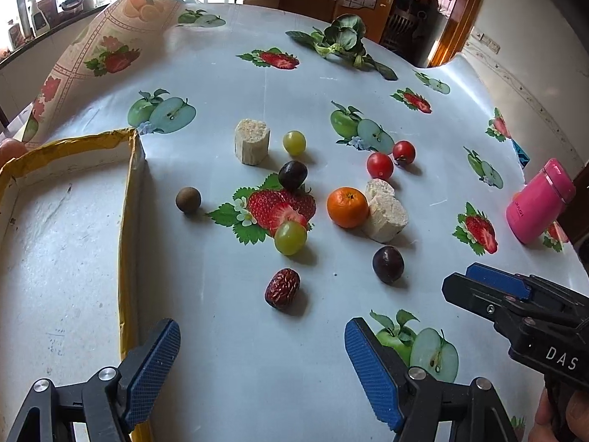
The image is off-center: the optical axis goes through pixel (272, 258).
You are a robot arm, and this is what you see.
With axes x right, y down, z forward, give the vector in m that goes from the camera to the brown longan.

-0.059, -0.042, 0.197

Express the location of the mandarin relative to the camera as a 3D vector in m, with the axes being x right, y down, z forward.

0.070, -0.037, 0.197

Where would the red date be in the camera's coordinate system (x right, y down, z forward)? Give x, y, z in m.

0.014, 0.024, 0.168

